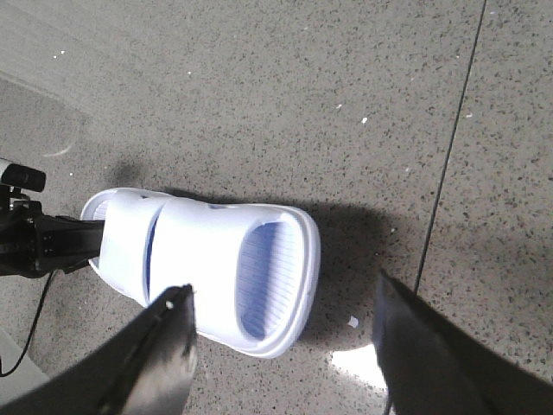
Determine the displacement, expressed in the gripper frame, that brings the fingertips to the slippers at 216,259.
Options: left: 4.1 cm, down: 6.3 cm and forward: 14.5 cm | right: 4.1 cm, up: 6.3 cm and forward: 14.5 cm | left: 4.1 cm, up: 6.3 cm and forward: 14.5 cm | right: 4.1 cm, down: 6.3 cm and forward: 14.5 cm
left: 4.1 cm, down: 6.3 cm and forward: 14.5 cm
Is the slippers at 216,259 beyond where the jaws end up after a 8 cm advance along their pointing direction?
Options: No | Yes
Yes
